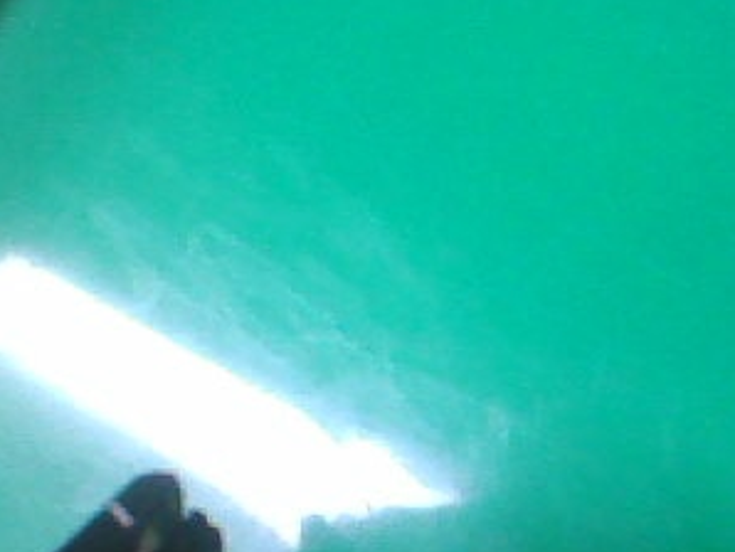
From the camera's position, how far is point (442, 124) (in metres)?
0.200

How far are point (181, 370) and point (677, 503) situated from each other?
7.9 cm

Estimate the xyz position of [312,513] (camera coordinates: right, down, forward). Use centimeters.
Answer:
(-0.8, 3.6, 18.8)

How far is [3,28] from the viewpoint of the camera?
20.8 centimetres

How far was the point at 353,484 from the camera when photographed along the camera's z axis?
188mm

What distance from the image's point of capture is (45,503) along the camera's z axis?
190mm

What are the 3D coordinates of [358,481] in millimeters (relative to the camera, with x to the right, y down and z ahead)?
(-1, 32, 189)

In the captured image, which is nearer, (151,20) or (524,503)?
(524,503)

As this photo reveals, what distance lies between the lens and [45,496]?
0.624 feet

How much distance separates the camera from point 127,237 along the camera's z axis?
0.650ft

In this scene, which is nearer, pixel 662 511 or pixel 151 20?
pixel 662 511

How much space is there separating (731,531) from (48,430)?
10.5 cm

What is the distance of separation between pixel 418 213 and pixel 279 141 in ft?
0.085

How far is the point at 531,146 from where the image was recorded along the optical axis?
19.8 cm

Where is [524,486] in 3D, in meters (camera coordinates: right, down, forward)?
(0.024, 0.032, 0.187)

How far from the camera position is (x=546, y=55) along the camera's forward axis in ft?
0.662

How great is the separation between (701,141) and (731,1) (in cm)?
2.8

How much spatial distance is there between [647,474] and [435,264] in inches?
1.83

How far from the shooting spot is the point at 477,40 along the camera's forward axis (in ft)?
0.667
